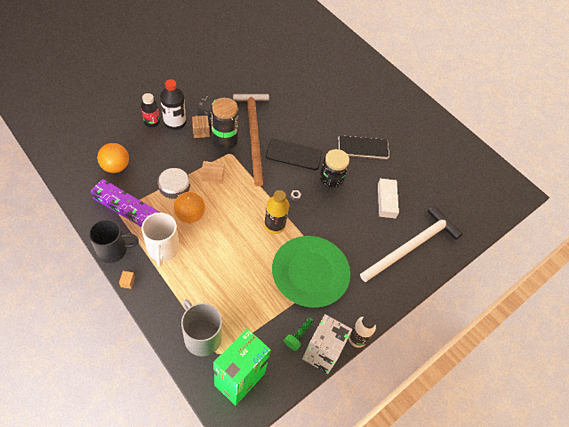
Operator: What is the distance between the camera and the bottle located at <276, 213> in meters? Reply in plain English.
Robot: Maybe 1.27 m.
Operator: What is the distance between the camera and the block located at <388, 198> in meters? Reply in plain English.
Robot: Maybe 1.42 m.
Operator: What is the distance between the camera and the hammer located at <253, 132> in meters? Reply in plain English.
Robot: Maybe 1.50 m.
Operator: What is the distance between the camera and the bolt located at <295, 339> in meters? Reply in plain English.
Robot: Maybe 1.17 m.
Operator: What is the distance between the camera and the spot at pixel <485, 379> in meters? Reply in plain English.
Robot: Maybe 2.10 m.
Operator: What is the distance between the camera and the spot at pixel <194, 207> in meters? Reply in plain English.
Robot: Maybe 1.29 m.
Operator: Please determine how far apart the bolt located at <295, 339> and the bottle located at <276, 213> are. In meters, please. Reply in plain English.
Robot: ~0.31 m
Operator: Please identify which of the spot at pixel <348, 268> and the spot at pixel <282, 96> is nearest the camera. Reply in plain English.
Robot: The spot at pixel <348, 268> is closer to the camera.
